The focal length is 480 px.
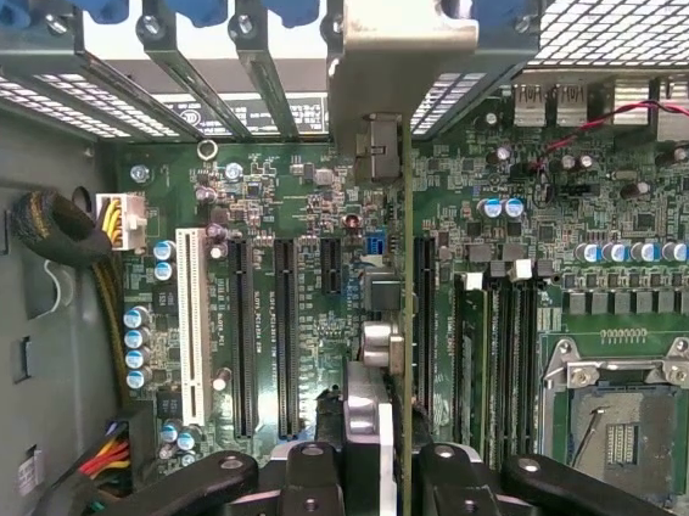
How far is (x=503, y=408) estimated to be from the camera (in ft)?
0.725

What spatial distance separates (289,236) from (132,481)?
0.122 m

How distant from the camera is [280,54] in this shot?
11.2cm

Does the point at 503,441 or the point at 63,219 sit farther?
the point at 503,441

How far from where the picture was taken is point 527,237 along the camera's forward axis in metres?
0.218

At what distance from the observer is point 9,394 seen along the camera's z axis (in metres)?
0.151

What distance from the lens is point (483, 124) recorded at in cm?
21.3

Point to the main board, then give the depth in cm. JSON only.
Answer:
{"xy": [296, 186], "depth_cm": 21.4}

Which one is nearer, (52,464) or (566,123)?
(52,464)

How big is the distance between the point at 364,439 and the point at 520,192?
5.87 inches

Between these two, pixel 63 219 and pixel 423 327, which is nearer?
pixel 63 219

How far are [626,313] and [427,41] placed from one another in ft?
0.598

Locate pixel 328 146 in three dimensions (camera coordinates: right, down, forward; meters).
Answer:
(-0.007, -0.049, 0.214)

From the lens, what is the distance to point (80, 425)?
7.49 inches

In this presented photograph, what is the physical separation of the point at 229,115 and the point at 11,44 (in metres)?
0.073

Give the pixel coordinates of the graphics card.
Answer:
(380, 334)

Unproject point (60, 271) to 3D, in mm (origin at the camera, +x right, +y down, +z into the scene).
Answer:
(-103, 5, 173)

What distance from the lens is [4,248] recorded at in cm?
15.0

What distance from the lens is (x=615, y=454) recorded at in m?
0.223
